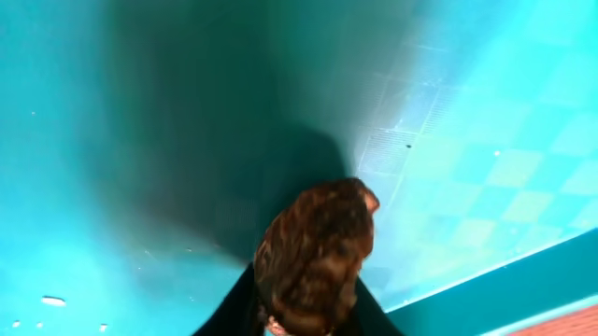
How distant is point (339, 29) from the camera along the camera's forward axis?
6.1 centimetres

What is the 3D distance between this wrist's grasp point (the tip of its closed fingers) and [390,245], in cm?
3.1

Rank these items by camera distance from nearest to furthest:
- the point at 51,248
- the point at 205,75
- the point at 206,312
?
the point at 205,75
the point at 51,248
the point at 206,312

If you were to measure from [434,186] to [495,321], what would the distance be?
6.2 cm

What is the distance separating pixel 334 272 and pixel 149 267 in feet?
0.210

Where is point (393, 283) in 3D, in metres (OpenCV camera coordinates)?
(0.034, 0.041, 0.109)

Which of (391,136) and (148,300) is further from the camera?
(148,300)

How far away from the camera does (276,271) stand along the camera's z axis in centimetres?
7.1

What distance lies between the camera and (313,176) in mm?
81

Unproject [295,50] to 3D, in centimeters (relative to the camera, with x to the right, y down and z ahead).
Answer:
(-0.1, -2.5, 6.3)

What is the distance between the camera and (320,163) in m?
0.079

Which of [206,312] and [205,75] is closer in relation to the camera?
[205,75]

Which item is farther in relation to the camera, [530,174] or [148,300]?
[148,300]

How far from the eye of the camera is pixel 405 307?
11.7 cm

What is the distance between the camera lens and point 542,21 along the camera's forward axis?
0.198ft

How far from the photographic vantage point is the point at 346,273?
0.068 m

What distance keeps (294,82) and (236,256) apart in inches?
2.29

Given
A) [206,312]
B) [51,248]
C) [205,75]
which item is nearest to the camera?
[205,75]

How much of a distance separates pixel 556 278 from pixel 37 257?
16.7cm

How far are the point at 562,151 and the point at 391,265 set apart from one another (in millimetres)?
59

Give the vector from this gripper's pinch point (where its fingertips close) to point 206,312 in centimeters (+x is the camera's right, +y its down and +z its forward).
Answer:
(-3.4, 1.9, 1.6)

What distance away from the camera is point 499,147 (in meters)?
0.078

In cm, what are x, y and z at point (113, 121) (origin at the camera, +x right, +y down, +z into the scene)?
(-4.3, -1.1, 6.9)

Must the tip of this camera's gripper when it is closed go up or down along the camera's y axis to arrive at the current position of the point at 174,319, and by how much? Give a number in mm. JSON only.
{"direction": "down", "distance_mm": 23}

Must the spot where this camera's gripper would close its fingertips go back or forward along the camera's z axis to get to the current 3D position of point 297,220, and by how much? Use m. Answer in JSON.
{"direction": "back", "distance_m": 0.021}

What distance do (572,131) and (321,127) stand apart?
0.064 m

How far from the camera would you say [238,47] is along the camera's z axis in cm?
6.2
